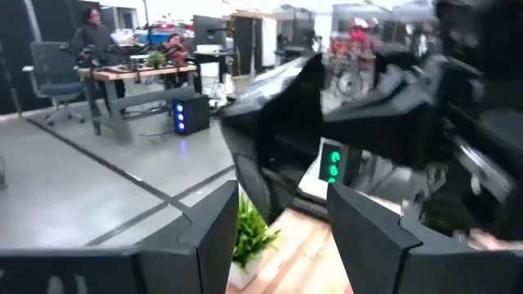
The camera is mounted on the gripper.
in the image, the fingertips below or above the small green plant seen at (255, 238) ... above
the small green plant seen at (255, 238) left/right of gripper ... left
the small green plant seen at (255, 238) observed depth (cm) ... 45.0
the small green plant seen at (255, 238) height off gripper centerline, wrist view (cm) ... down 24.1
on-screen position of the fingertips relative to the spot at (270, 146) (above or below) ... below
